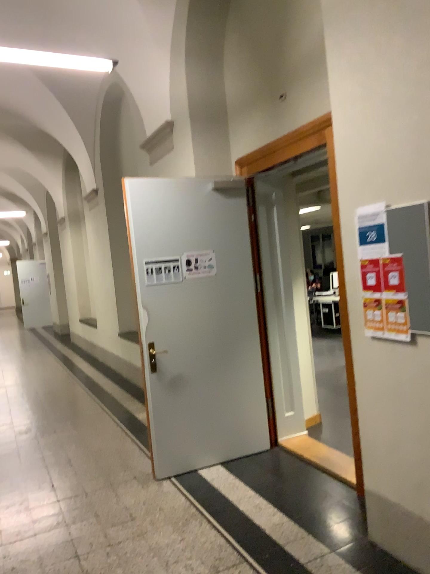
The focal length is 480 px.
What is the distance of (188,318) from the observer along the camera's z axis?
3.81 metres

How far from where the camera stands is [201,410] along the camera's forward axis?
12.6ft

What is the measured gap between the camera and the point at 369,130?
7.77 ft

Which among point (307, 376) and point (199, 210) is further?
point (307, 376)

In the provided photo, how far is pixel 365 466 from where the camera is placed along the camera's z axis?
8.81 feet

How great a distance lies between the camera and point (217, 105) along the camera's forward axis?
14.4 ft

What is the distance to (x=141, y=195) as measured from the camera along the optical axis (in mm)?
3637

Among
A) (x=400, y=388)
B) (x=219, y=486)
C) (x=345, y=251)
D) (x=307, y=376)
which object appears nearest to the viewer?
(x=400, y=388)

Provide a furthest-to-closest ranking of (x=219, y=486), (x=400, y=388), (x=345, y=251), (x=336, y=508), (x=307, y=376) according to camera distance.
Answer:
(x=307, y=376)
(x=219, y=486)
(x=336, y=508)
(x=345, y=251)
(x=400, y=388)

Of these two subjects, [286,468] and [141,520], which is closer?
[141,520]

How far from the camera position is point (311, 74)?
3.26m

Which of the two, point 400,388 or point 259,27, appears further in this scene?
point 259,27

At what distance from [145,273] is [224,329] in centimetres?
82

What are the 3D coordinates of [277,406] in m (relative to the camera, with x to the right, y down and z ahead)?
(0.56, 1.10, 4.20)

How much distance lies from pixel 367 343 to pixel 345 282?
348mm

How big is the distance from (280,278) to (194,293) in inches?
32.8

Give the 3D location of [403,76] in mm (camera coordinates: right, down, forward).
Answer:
(851, -919, 2141)

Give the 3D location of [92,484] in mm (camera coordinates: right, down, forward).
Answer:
(-935, 1557, 3643)

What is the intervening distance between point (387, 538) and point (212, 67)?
386 centimetres

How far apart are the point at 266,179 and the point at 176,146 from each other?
2.91 ft

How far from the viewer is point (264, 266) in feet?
13.4

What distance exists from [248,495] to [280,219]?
2.36 m

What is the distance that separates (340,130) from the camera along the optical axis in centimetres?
255
